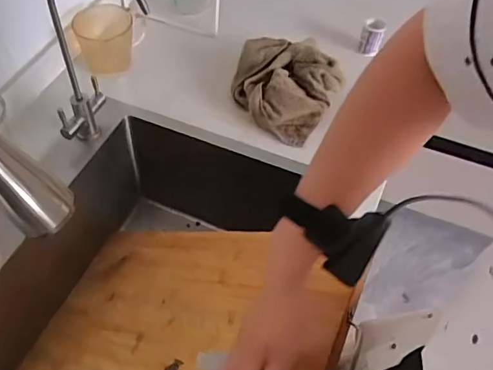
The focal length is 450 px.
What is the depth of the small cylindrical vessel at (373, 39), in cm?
77.1
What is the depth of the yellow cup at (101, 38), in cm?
77.7
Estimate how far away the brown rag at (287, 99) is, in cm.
71.9
